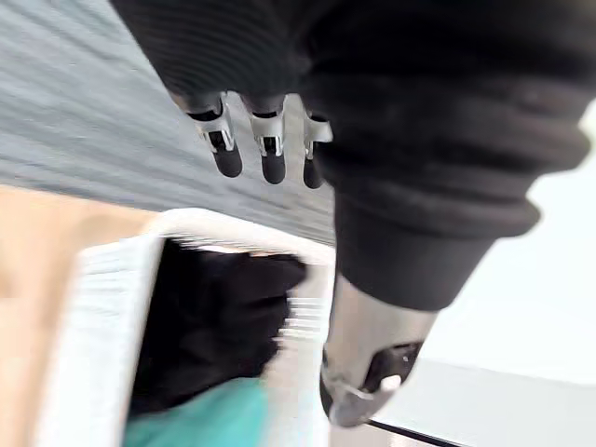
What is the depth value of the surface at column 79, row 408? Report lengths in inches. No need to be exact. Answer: Looking through the camera, the surface at column 79, row 408 is about 8 in away.
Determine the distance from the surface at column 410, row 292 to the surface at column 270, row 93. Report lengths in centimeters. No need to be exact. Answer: As the crow flies, the surface at column 410, row 292 to the surface at column 270, row 93 is 6 cm.
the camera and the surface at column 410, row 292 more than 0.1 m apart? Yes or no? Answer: No.
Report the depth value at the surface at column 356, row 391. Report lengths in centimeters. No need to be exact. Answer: Relative to the camera, the surface at column 356, row 391 sits at a depth of 10 cm.
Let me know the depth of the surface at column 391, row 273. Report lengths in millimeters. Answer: The estimated depth of the surface at column 391, row 273 from the camera is 68 mm.
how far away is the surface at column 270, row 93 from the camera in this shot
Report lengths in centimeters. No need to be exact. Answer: The distance between the lens and the surface at column 270, row 93 is 8 cm.
